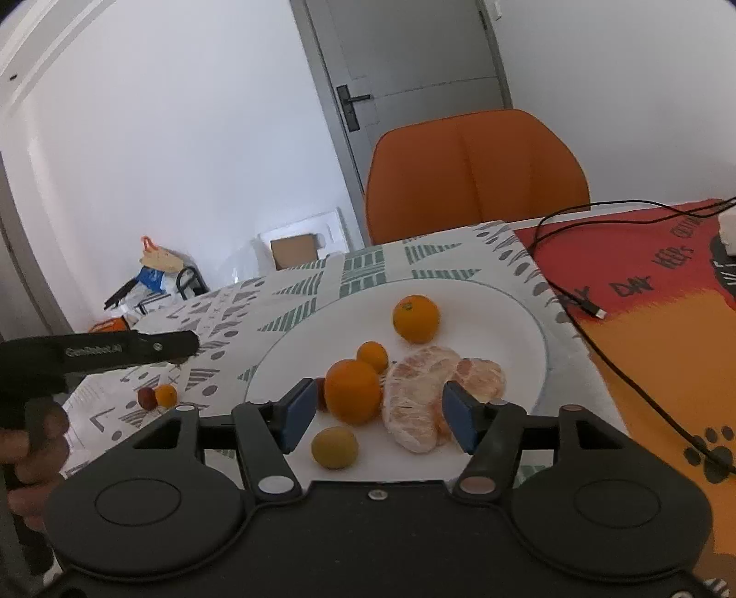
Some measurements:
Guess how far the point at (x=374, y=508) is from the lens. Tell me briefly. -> It's roughly 5 centimeters from the lens.
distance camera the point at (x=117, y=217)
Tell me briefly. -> I'd estimate 164 centimeters.
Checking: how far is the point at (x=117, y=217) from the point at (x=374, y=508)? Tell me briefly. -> 235 centimeters or so.
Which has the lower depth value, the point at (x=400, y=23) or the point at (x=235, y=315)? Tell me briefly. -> the point at (x=235, y=315)
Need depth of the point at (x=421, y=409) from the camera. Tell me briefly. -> 20 centimeters, roughly.
